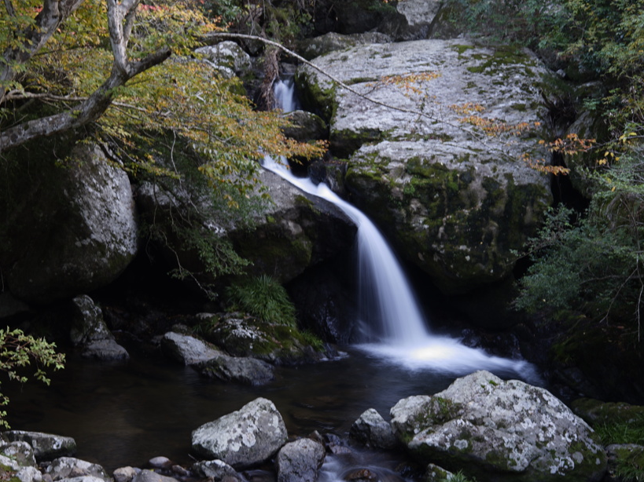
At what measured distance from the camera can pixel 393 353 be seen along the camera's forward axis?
10920mm

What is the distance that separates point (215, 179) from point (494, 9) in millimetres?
10314

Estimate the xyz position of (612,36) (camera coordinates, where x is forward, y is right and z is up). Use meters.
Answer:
(11.33, 5.72, 4.03)

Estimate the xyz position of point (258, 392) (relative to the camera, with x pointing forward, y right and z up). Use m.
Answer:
(8.25, -0.94, -2.23)

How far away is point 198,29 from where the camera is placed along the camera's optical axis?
21.0 feet

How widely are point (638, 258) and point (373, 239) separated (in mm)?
5220

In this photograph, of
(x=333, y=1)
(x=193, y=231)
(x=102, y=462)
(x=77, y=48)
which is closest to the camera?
(x=102, y=462)

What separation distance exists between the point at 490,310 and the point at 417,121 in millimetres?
4238

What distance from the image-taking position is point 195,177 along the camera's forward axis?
9.57 metres

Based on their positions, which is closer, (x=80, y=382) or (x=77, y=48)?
(x=77, y=48)

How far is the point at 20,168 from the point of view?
28.2 ft

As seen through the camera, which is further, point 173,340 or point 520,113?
point 520,113

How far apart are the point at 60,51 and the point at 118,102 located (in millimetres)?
855

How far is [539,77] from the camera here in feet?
43.0

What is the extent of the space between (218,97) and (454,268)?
215 inches

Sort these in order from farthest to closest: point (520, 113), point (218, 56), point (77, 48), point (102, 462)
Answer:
point (218, 56) → point (520, 113) → point (77, 48) → point (102, 462)

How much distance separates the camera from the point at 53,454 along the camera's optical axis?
557 cm

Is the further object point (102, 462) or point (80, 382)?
point (80, 382)

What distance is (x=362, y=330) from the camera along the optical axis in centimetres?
1168

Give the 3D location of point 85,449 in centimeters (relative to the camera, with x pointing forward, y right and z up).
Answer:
(600, -255, -225)

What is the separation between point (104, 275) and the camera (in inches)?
374

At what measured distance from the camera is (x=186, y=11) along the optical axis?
8.24m

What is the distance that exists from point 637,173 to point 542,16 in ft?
24.4
